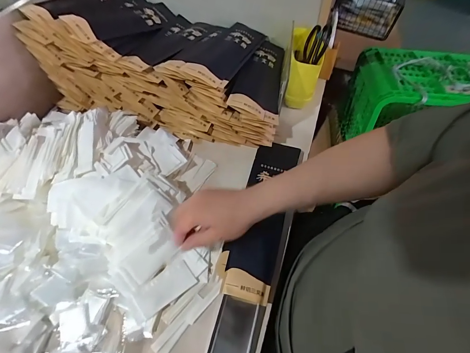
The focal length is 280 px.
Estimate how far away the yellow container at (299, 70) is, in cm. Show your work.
Endpoints: (310, 27), (299, 108)
Real size: about 18.4 cm
Size in pixels = sqrt((310 - 299)^2 + (108 - 27)^2) = 82 px
Depth = focal length * real size / size in pixels = 280 * 18.4 / 82 = 62.8 cm
